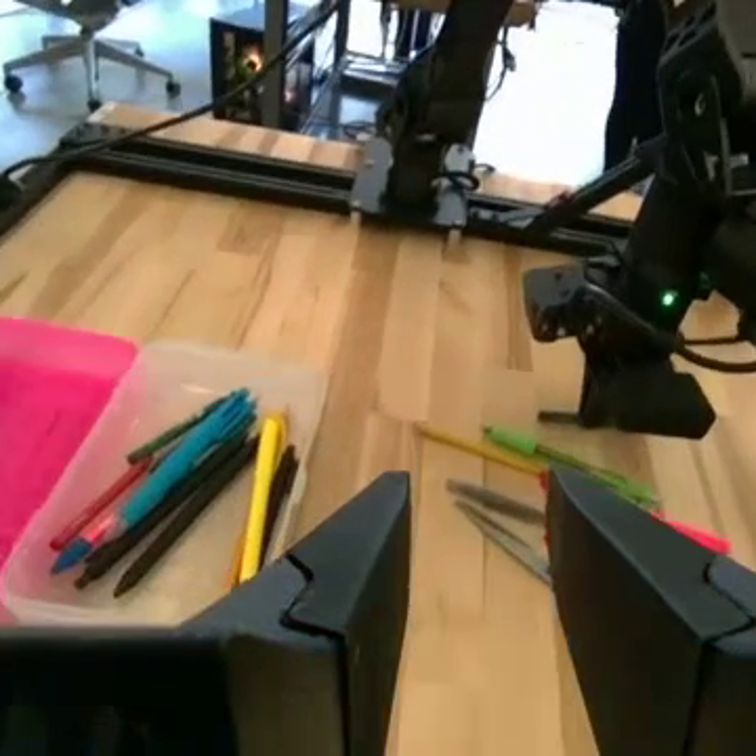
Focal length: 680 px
Prompt: To back the gripper away from the blue pen at (236, 412) along the image's horizontal axis, should it move left or right?
Response: Right.

Prompt: For the gripper to line itself up with the yellow pen at (274, 429), does it need to move left or right?
Response: Left.

